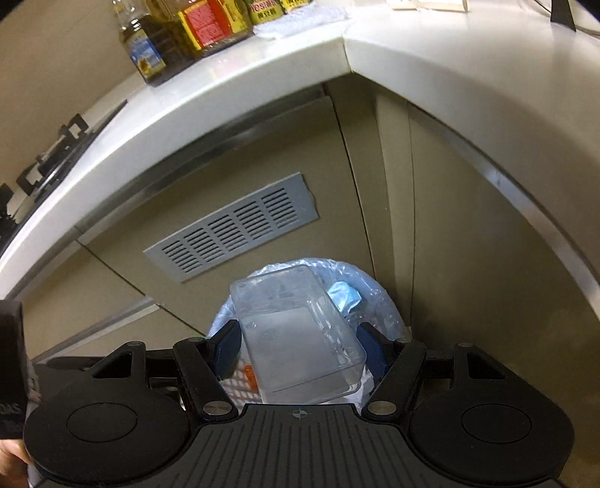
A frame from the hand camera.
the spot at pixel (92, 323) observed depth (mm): 408
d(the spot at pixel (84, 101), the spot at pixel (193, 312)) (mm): 725
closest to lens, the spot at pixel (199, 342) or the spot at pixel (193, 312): spot at pixel (199, 342)
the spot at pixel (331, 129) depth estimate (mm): 283
